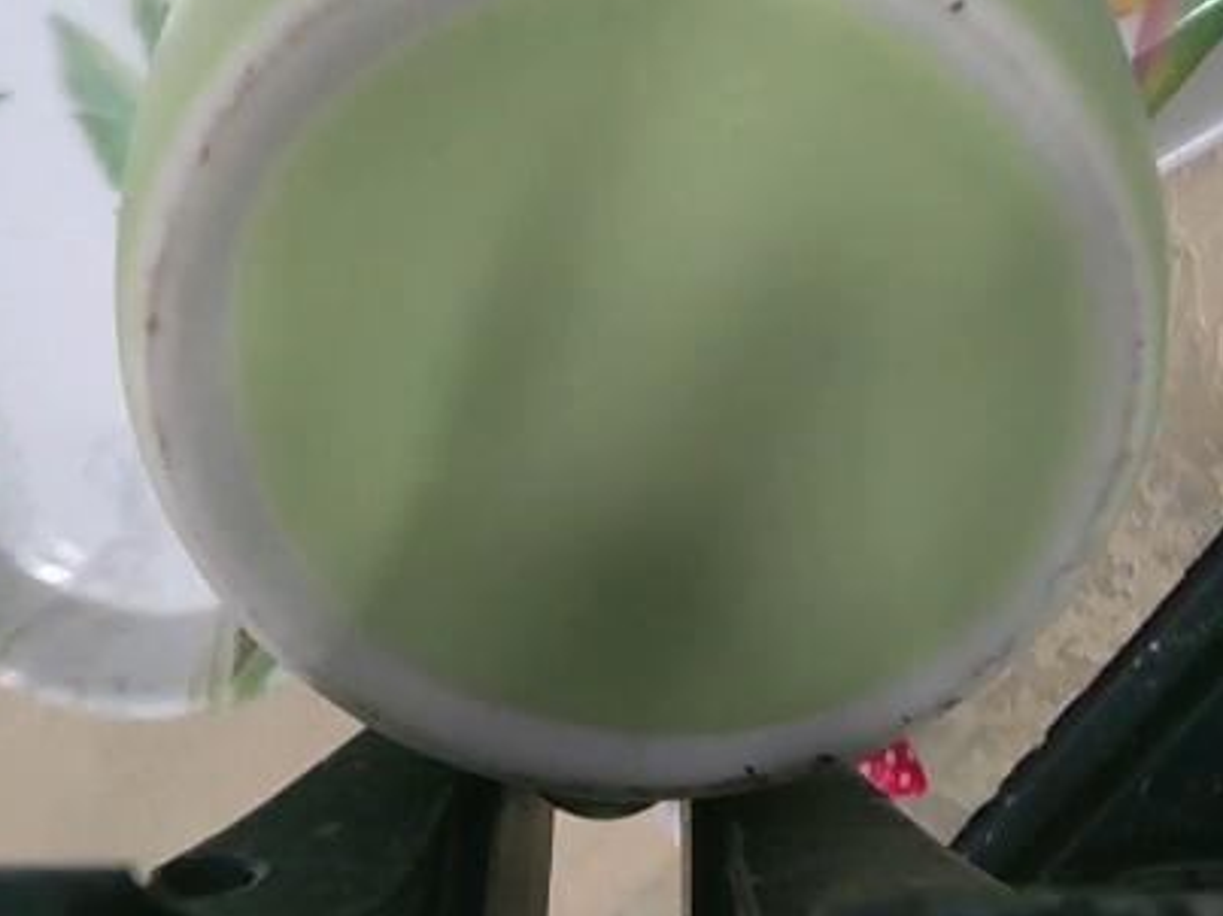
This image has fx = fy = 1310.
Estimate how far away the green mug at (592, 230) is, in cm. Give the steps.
True size: about 6.3 cm
Edges: (119, 230), (1160, 230)
Size in pixels = 1160 - 119 = 1041 px
Distance = focal length * true size / size in pixels = 1310 * 6.3 / 1041 = 7.9 cm
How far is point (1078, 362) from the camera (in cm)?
8.2
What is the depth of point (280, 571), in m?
0.082
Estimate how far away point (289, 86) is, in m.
0.071
